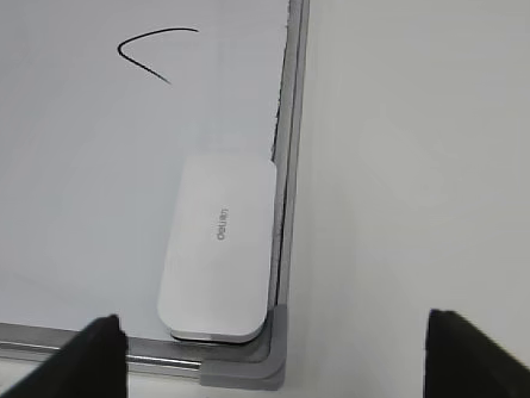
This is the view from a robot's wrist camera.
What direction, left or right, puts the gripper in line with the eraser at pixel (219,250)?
Left

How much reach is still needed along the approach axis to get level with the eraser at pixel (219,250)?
Approximately 20.3 cm

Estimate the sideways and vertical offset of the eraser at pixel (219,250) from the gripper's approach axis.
2.8 cm left, 7.7 cm down

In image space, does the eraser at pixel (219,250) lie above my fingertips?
Yes

